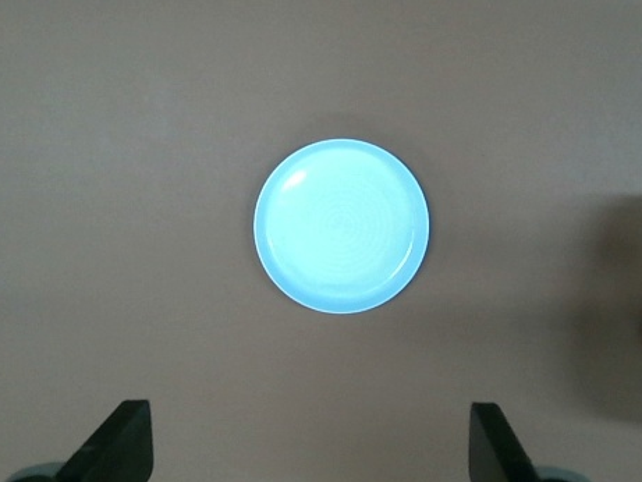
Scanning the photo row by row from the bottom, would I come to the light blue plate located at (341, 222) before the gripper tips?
no
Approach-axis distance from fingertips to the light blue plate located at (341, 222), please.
0.426 m
